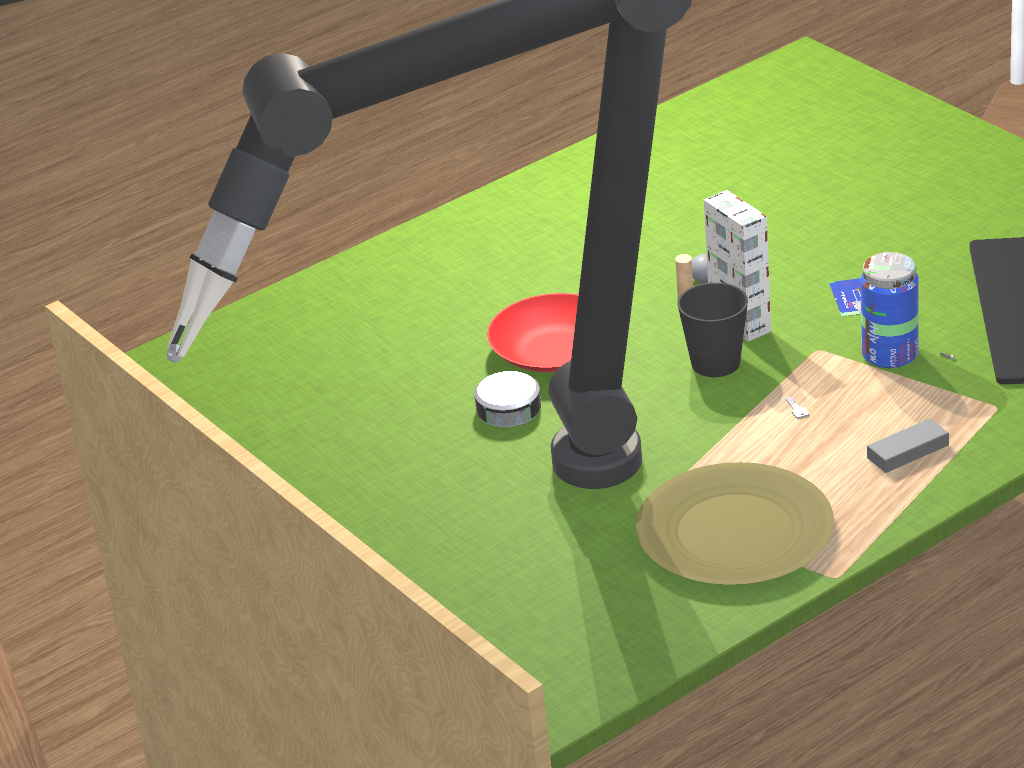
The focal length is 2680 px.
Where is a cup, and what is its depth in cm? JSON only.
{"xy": [714, 327], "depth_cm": 345.9}
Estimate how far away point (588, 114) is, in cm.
581.3
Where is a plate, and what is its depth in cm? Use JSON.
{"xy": [734, 523], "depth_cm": 325.4}
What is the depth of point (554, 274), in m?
3.758
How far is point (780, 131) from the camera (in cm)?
403.1
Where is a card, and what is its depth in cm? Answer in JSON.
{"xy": [847, 296], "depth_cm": 364.7}
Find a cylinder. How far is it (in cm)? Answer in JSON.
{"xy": [683, 273], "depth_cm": 362.3}
